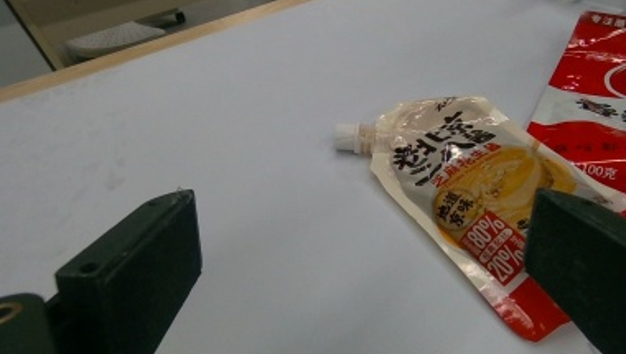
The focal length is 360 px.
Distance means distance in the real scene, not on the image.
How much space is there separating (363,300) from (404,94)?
0.591 feet

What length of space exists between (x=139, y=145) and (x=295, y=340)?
0.19 m

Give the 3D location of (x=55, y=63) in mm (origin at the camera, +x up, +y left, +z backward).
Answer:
(369, 837, -1183)

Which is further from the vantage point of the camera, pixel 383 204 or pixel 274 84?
pixel 274 84

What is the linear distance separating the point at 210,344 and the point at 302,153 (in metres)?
0.13

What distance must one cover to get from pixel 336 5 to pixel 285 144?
25.7 centimetres

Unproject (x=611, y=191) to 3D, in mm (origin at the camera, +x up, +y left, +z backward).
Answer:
(-7, -148, -171)

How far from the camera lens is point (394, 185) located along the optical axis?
0.718ft

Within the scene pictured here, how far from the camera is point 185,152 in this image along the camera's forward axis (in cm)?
26.4

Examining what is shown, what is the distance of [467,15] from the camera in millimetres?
384

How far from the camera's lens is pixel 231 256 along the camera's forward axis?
197 mm

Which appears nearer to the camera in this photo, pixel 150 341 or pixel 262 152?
pixel 150 341

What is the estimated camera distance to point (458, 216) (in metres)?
0.18

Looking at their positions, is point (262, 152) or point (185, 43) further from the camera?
point (185, 43)

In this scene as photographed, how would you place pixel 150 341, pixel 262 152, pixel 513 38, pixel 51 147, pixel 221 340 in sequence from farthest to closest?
1. pixel 513 38
2. pixel 51 147
3. pixel 262 152
4. pixel 221 340
5. pixel 150 341

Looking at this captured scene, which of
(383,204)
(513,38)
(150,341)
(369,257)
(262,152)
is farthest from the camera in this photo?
(513,38)

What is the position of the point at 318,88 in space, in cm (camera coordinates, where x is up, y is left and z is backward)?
(7.6, -0.5, -30.8)

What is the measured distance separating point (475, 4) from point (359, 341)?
0.40m

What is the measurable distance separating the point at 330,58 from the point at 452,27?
13.6 centimetres

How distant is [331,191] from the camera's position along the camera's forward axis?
0.730 ft

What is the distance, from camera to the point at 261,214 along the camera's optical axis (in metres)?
0.21

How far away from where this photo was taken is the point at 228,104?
0.30 meters

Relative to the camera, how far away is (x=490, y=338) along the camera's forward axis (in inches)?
6.00
